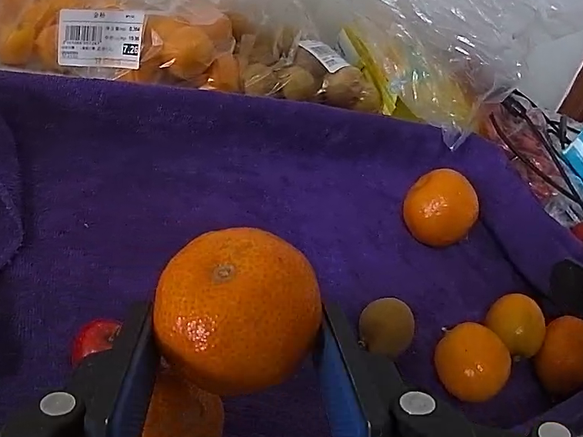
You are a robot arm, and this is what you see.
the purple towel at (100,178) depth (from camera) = 219mm.
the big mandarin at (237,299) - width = 39mm.
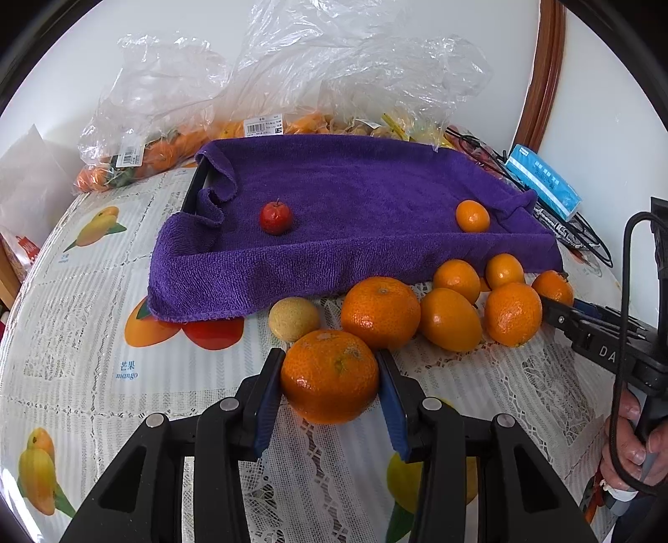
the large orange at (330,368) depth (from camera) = 91mm.
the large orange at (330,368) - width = 38mm.
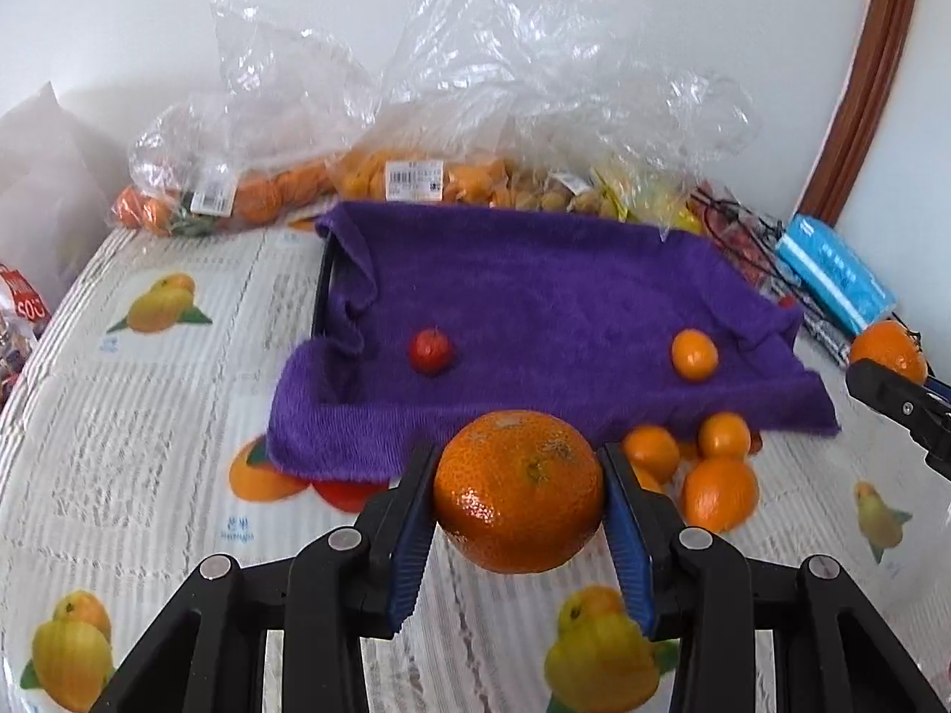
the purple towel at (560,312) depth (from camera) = 319mm.
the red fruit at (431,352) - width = 25mm.
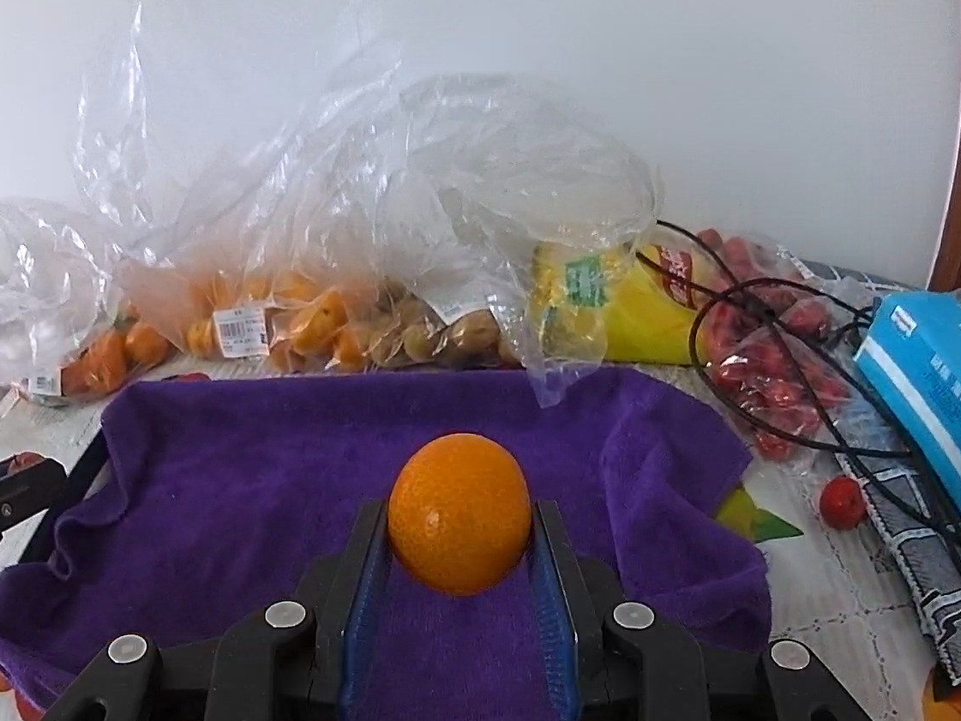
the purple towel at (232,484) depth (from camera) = 279mm.
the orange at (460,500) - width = 30mm.
